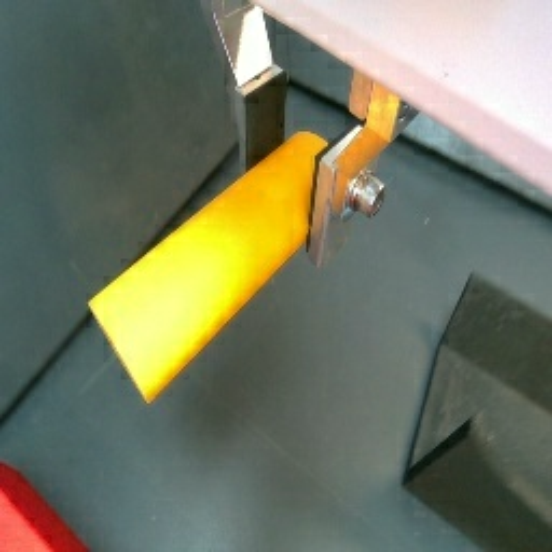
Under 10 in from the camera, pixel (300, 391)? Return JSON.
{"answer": true}
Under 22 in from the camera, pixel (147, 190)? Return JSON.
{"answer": true}
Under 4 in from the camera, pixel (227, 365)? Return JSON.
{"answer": false}
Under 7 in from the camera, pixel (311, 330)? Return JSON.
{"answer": false}
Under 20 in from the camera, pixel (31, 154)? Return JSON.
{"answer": true}
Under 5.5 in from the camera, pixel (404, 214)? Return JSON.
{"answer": false}
